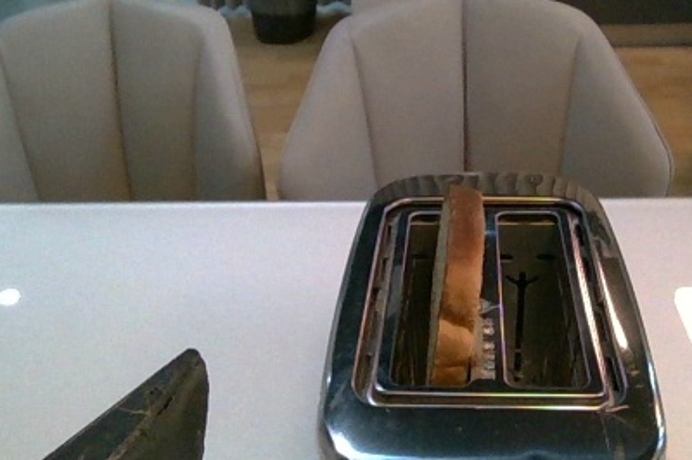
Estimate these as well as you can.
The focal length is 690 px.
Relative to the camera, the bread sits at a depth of thirty-two centimetres.
